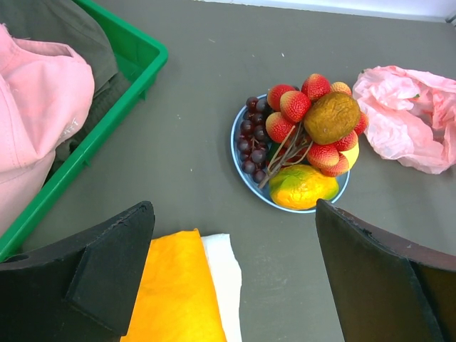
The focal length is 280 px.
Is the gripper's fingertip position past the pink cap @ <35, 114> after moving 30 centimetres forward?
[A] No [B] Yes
B
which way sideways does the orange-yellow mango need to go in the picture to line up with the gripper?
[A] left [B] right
A
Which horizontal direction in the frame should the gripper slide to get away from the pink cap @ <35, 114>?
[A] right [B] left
A
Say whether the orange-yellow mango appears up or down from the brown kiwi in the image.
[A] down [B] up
A
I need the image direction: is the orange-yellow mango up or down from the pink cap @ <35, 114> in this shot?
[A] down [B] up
A
